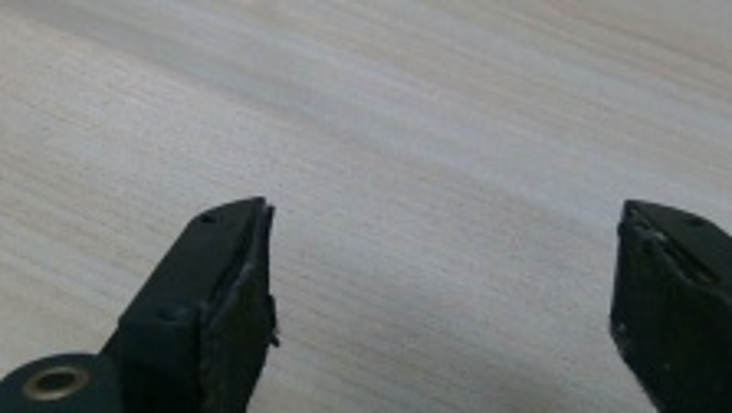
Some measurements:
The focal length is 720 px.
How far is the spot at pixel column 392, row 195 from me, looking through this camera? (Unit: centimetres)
~14.6 centimetres

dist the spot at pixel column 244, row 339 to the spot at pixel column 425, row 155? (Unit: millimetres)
~76 millimetres

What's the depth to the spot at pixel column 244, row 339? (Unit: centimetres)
~8.3 centimetres

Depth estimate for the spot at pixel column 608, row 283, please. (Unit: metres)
~0.136 metres

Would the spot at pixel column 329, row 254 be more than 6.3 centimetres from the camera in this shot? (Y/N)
Y

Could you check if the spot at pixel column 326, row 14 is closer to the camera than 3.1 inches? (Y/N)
N

